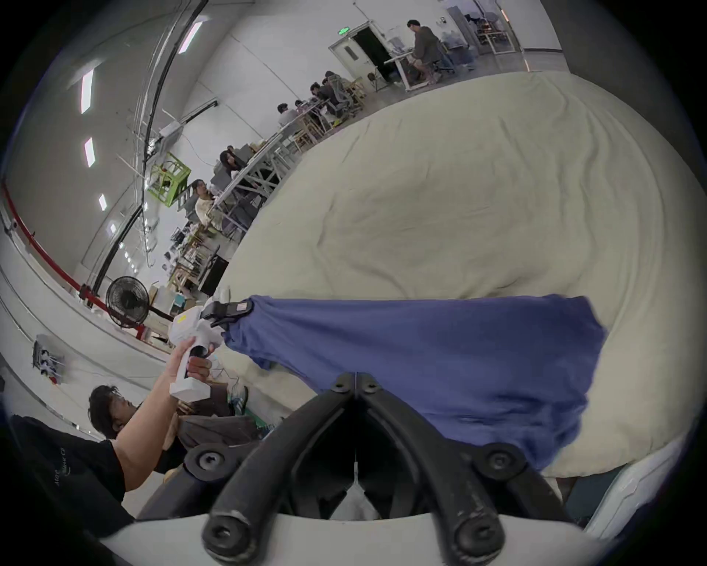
d(the surface at x=413, y=364, the surface at x=265, y=338) (mm): 240
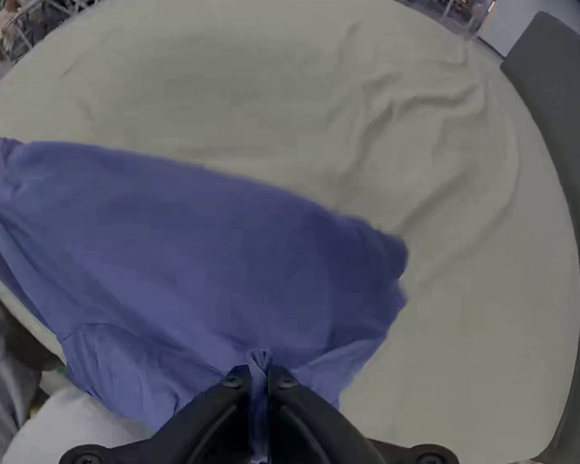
d(the surface at x=308, y=111, the surface at x=458, y=192) (mm): 195
